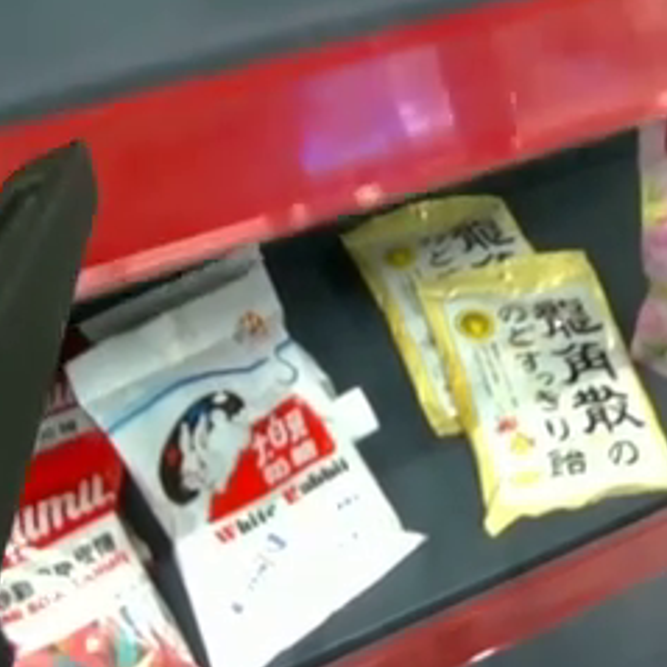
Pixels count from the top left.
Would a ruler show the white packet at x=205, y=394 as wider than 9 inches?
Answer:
no
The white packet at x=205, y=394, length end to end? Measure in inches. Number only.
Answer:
8.2
